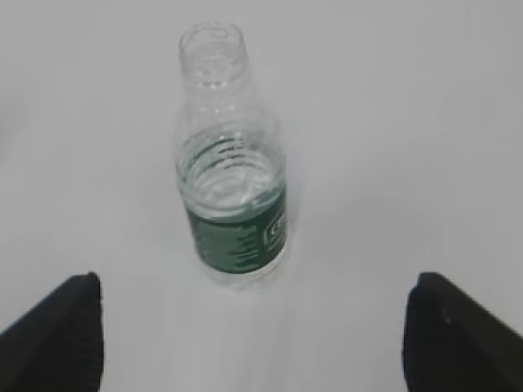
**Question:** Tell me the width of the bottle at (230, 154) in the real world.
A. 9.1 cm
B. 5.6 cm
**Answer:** B

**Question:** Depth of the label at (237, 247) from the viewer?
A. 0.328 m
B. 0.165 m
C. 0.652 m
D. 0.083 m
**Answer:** A

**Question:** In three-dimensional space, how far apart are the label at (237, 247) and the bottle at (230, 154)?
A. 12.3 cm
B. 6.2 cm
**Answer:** B

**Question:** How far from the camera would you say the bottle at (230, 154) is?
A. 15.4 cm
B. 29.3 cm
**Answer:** B

